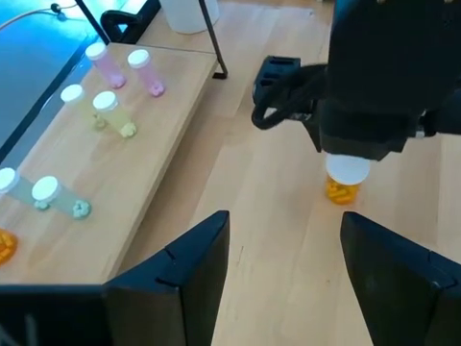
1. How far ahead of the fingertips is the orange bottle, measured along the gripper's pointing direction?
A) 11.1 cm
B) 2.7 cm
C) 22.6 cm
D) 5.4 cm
C)
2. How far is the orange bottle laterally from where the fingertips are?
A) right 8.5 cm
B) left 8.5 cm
A)
